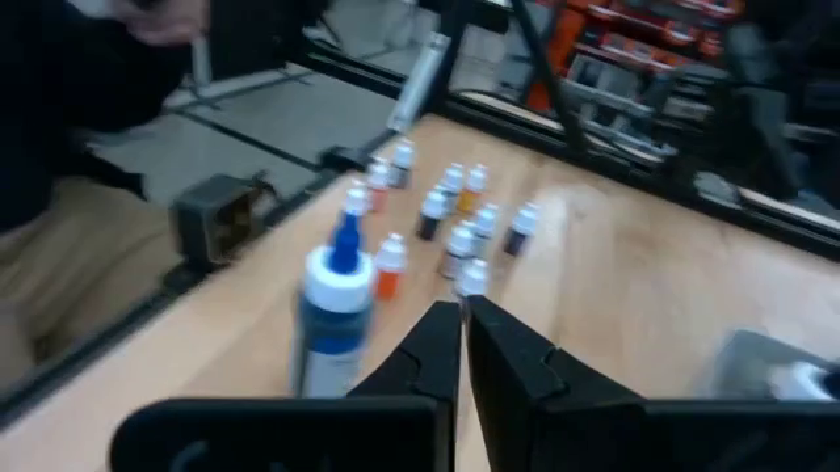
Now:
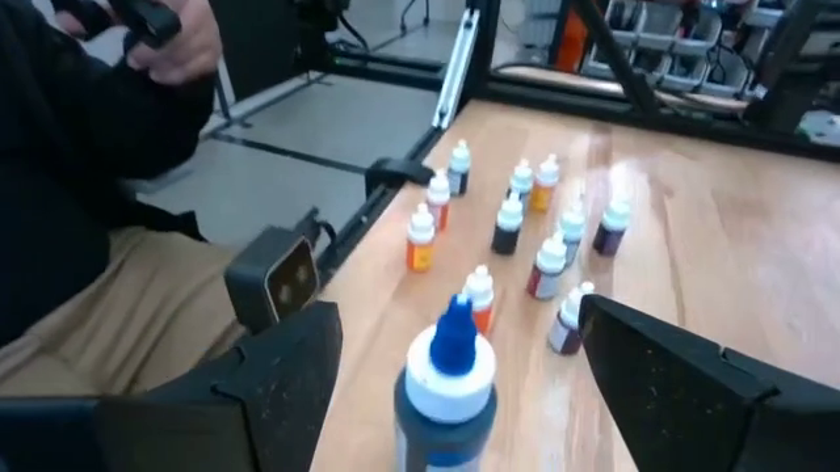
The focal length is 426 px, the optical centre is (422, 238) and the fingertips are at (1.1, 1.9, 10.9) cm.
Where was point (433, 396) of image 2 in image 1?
[321, 287]
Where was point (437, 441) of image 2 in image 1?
[321, 327]
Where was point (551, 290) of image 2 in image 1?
[455, 271]
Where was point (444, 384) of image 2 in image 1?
[330, 279]
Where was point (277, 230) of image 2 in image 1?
[225, 177]
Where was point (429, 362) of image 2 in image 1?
[321, 263]
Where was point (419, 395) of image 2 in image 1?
[310, 285]
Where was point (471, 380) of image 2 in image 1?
[352, 280]
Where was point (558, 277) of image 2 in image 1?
[462, 260]
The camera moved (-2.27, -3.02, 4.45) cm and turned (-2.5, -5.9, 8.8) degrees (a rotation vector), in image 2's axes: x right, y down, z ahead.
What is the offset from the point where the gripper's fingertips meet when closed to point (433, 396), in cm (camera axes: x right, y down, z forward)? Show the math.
In image 1: (321, 287)
Lens distortion: small
Corrected for the turn = (321, 287) rotated by (2.5, 5.9, -8.8) degrees = (374, 279)
Disparity in y = 279 - 396 = -117 px
Pixels from centre = 279 - 238 = 41 px
Depth = (focal length * move down - pixels from centre * move ahead) / disparity = (426 * (-3.02) - 41 * 4.45) / (-117) = (-1286.52 - 182.45) / (-117) = -1468.97 / (-117) = 12.6 cm
Right of the camera = (x - centre x) * depth / focal length = (433 - 422) * 12.6 / 426 = 0.3 cm
Down from the camera = (y - centre y) * depth / focal length = (396 - 238) * 12.6 / 426 = 4.7 cm
From the fingertips = (right, down, depth) - fingertips = (0.3, 4.7, 12.6) - (1.1, 1.9, 10.9) = (-0.8, 2.8, 1.7) cm
If I closed now, would that point be between the fingertips? no
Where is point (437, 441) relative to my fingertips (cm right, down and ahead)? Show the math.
In image 1: (321, 327)
Lens distortion: small
Corrected for the turn = (321, 327) rotated by (2.5, 5.9, -8.8) degrees = (380, 317)
Disparity in y = 317 - 441 = -124 px
Pixels from centre = 317 - 238 = 79 px
Depth = (focal length * move down - pixels from centre * move ahead) / disparity = (426 * (-3.02) - 79 * 4.45) / (-124) = (-1286.52 - 351.55) / (-124) = -1638.07 / (-124) = 13.2 cm
Right of the camera = (x - centre x) * depth / focal length = (437 - 422) * 13.2 / 426 = 0.5 cm
Down from the camera = (y - centre y) * depth / focal length = (441 - 238) * 13.2 / 426 = 6.3 cm
From the fingertips = (right, down, depth) - fingertips = (0.5, 6.3, 13.2) - (1.1, 1.9, 10.9) = (-0.6, 4.4, 2.3) cm
If I closed now, would that point be between the fingertips? no
